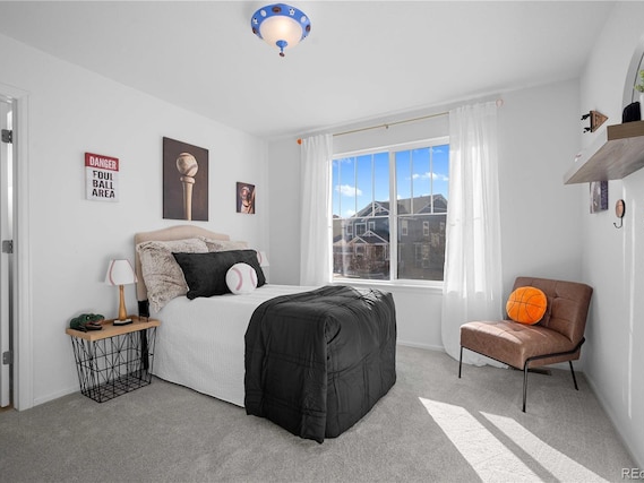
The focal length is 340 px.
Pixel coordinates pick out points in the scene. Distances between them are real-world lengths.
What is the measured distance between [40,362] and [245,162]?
9.51 feet

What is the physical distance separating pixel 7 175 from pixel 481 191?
12.6 feet

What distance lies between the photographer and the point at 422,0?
198 cm

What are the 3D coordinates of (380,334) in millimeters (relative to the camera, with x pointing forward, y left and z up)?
(2444, -431, -673)

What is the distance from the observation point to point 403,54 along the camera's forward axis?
101 inches

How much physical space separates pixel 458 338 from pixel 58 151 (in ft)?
12.4

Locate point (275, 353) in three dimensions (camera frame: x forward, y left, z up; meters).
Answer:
(2.10, 0.28, -0.69)

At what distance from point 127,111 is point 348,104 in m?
2.08

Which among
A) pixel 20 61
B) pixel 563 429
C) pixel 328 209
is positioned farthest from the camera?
pixel 328 209

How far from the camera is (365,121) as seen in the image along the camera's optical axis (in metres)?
3.98

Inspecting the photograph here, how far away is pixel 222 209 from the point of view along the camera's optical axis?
4112 mm

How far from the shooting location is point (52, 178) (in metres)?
2.61

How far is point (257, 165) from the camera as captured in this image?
15.2 ft

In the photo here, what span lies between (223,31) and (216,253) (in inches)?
71.0

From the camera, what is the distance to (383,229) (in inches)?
158

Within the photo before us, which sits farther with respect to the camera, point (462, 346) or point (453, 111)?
point (453, 111)

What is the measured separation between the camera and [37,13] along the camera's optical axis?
84.1 inches

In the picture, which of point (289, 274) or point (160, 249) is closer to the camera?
point (160, 249)

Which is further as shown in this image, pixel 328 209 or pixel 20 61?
pixel 328 209

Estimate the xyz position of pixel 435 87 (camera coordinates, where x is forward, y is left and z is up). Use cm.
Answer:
(312, -106, 143)

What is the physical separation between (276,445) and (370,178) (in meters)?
3.02

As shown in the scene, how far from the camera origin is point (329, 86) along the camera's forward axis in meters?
3.11

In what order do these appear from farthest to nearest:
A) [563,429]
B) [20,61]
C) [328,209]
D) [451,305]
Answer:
[328,209] → [451,305] → [20,61] → [563,429]
